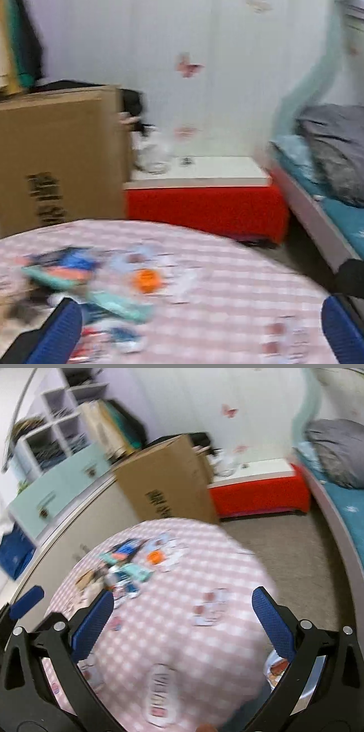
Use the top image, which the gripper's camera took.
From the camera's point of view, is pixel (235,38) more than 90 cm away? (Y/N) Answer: Y
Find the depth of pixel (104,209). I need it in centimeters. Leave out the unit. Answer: 101.2
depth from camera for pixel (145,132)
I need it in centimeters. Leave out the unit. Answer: 145.8
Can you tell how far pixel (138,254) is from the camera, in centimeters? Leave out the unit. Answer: 39.3
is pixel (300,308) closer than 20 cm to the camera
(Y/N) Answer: N
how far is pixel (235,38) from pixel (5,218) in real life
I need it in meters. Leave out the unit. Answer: 1.320
